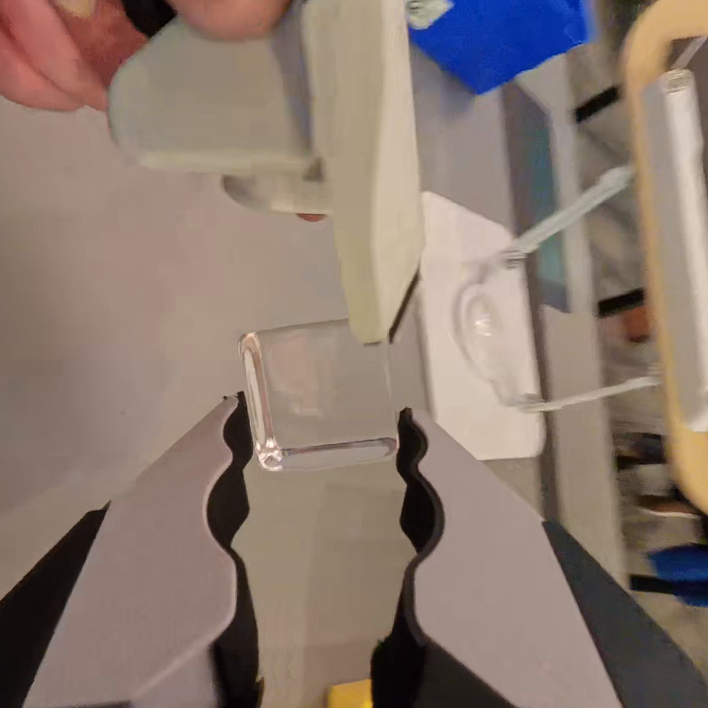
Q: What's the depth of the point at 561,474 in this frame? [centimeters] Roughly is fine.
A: 54cm
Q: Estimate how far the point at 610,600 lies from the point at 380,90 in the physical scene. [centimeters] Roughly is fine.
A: 9cm
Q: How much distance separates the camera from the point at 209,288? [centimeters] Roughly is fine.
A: 30cm
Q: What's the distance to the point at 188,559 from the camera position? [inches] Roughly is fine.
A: 3in
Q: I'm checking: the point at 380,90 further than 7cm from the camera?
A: Yes
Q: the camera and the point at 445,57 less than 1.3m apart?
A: Yes
